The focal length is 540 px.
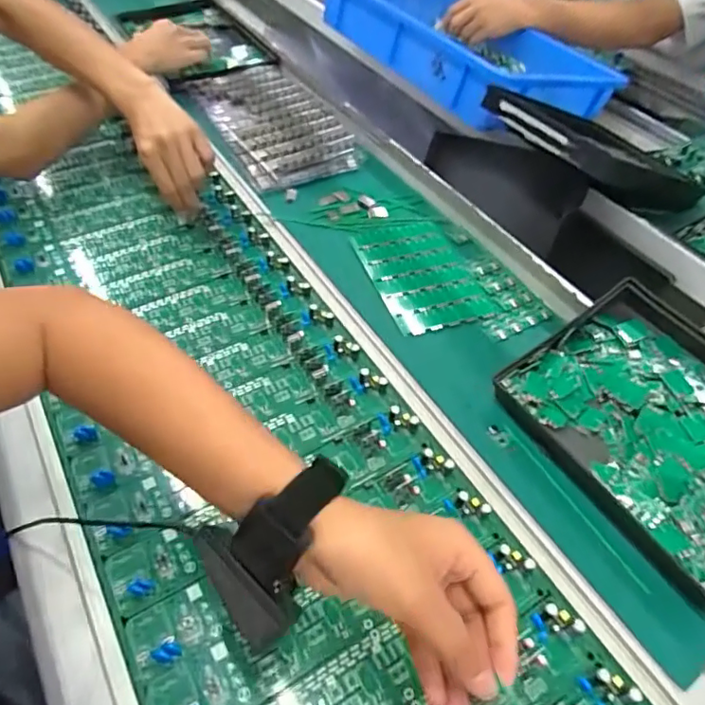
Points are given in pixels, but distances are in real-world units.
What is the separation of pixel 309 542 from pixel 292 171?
1.832 ft

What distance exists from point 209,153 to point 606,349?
18.59 inches

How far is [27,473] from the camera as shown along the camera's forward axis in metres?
0.431

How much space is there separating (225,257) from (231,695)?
0.437 metres

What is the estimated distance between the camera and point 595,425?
48.8 cm

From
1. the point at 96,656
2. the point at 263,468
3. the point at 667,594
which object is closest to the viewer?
the point at 263,468

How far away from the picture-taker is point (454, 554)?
292 mm

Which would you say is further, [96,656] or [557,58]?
[557,58]

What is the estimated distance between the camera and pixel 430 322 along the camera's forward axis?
0.578m

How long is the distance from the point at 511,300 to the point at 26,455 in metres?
0.496

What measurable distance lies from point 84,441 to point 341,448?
0.746ft

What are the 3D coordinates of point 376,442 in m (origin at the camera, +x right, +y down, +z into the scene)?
(0.019, 0.079, 0.486)

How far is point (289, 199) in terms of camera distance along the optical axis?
0.694 metres

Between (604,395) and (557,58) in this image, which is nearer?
(604,395)

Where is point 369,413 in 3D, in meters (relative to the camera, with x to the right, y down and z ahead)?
(0.013, 0.056, 0.515)

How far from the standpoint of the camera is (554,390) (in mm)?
501

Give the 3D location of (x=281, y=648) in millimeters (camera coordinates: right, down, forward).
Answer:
(-52, 206, 385)

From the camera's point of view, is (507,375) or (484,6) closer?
(507,375)

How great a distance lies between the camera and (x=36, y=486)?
431 millimetres

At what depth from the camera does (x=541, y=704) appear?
38.2 cm

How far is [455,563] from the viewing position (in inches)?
11.51

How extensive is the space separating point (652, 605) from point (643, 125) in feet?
3.562

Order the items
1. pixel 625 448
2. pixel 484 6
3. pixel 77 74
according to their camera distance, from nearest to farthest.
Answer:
pixel 625 448 → pixel 77 74 → pixel 484 6
